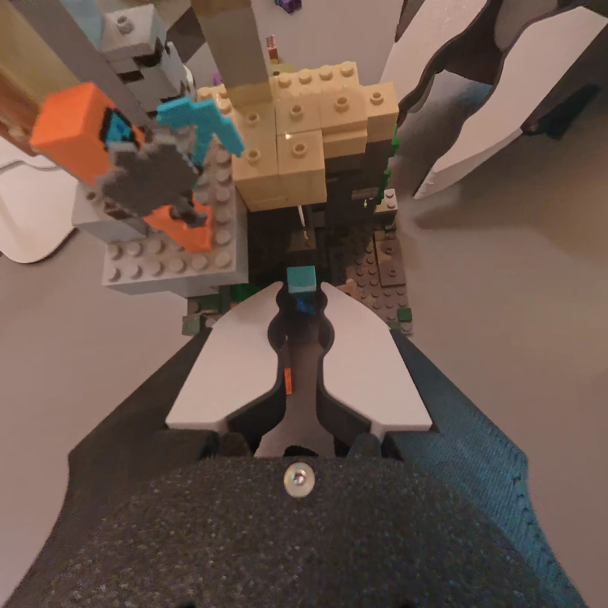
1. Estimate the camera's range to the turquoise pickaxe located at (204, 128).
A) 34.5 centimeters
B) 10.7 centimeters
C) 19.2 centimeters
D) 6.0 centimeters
D
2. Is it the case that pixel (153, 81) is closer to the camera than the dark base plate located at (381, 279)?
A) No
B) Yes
B
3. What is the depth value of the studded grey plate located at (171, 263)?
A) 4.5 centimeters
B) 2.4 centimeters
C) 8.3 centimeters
C
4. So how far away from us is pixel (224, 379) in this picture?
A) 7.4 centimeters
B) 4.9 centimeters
A
